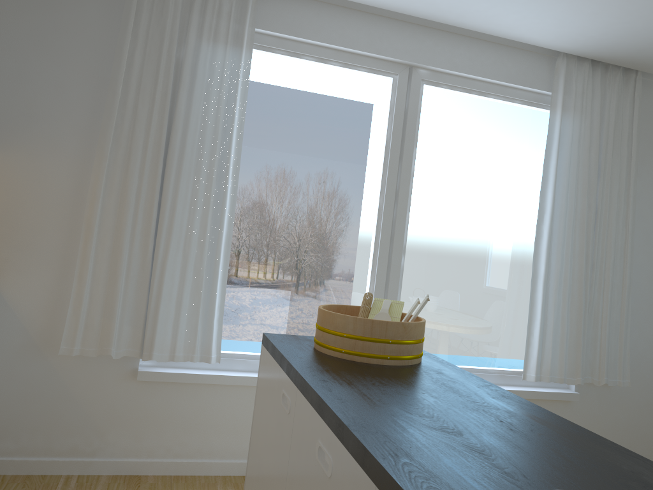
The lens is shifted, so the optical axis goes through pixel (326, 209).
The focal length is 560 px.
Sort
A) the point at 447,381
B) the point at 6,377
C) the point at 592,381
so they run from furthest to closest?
the point at 592,381 → the point at 6,377 → the point at 447,381

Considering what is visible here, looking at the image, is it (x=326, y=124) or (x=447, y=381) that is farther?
(x=326, y=124)

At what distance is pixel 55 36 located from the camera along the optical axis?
289 centimetres

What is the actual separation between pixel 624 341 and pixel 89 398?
327 cm

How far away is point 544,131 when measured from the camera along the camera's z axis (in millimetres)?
3787

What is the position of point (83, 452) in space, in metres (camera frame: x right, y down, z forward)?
(-1.24, 1.24, 2.88)

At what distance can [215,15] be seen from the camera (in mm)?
3049

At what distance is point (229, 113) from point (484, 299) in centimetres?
198

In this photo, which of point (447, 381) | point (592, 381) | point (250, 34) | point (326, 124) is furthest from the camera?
point (592, 381)

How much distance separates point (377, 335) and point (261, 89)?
1923mm

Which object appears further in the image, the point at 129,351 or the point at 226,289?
the point at 226,289

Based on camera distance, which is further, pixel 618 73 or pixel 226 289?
pixel 618 73

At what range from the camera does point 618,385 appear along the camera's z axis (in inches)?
145

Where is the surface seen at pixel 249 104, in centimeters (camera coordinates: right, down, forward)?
(-45, -60, 325)

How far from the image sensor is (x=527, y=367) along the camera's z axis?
3527 mm

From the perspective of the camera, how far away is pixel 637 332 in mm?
3835

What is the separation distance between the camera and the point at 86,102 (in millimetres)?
2925

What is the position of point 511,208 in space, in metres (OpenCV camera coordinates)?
(1.21, -0.01, 3.70)

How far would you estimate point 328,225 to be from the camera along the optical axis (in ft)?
11.0

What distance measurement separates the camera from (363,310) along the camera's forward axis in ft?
6.79

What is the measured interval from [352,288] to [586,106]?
1944mm

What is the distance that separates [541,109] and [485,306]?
137cm

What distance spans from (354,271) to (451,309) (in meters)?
0.70
